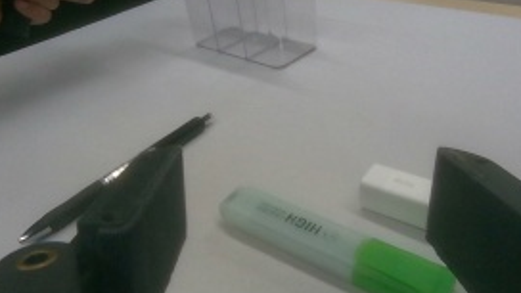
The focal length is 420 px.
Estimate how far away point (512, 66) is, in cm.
33.7
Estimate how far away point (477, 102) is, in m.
0.30
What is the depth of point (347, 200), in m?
0.24
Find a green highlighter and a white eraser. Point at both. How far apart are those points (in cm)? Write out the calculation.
Green highlighter: pixel (338, 253), depth ≈ 19.1 cm
White eraser: pixel (395, 196), depth ≈ 20.9 cm
Gap in the image plane ≈ 4.0 cm
Depth gap = 20.9 − 19.1 = 1.8 cm
Straight-line distance = √(gap in the image plane² + depth gap²) = √(4.0² + 1.8²) = 4.4 cm
